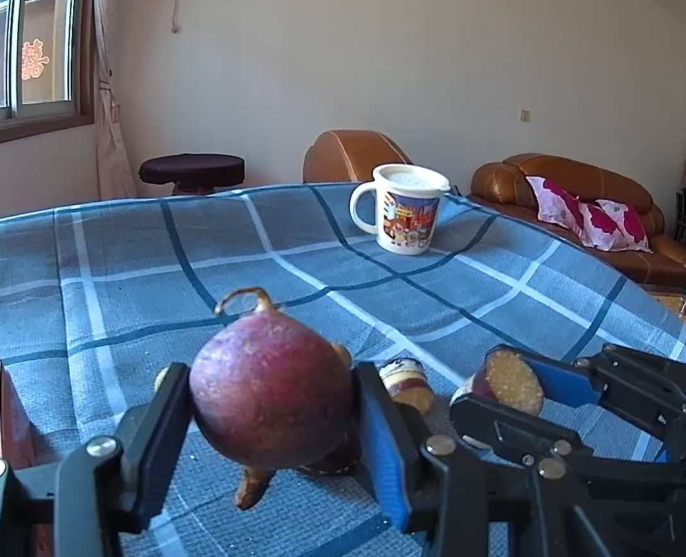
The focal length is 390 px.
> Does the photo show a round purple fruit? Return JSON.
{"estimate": true}
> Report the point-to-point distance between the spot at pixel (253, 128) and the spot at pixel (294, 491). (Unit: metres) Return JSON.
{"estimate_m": 2.47}
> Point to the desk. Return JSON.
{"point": [130, 282]}
